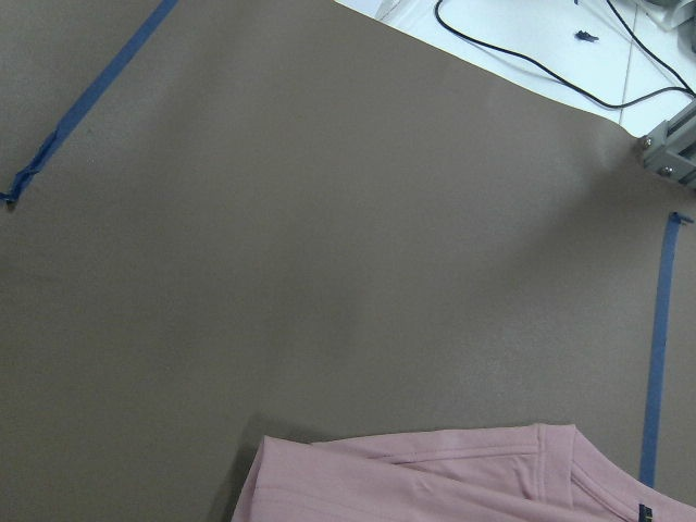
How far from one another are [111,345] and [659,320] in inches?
13.36

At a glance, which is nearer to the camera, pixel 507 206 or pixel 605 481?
pixel 605 481

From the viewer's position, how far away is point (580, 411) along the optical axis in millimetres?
301

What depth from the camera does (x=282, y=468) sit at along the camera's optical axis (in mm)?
251

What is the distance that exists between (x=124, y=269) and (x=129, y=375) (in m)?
0.059

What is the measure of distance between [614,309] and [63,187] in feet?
1.150

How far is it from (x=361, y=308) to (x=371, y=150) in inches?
4.48

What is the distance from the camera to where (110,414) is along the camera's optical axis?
24.8cm

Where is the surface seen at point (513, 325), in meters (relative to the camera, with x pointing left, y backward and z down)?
(-0.103, -0.315, 0.038)

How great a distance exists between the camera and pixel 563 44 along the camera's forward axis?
59.4 centimetres

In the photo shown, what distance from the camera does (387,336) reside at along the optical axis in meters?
0.295

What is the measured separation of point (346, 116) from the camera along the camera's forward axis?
35.2 centimetres

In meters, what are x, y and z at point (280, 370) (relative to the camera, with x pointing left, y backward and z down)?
(0.037, -0.274, 0.058)

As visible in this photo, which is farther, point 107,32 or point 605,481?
point 107,32

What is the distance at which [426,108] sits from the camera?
1.215ft

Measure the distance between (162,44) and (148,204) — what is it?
0.125 meters

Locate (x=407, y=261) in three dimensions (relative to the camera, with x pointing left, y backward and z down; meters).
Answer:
(-0.037, -0.317, -0.002)

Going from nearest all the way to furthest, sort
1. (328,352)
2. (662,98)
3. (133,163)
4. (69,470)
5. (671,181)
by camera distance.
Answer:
(69,470), (328,352), (133,163), (671,181), (662,98)

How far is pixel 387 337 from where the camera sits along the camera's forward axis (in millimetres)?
294

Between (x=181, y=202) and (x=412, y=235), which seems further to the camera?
(x=412, y=235)

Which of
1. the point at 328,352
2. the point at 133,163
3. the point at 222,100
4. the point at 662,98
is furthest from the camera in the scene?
the point at 662,98

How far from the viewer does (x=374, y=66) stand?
37.6 centimetres

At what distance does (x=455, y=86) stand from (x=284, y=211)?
174 millimetres
